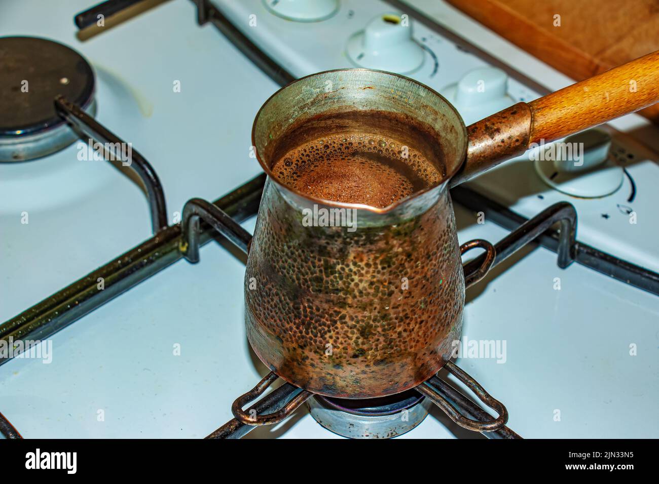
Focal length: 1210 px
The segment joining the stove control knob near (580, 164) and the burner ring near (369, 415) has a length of 18.8 cm.
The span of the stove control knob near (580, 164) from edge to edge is 4.6 cm.
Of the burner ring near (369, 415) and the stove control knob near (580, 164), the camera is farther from the stove control knob.
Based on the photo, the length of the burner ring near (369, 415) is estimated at 5.1 cm.
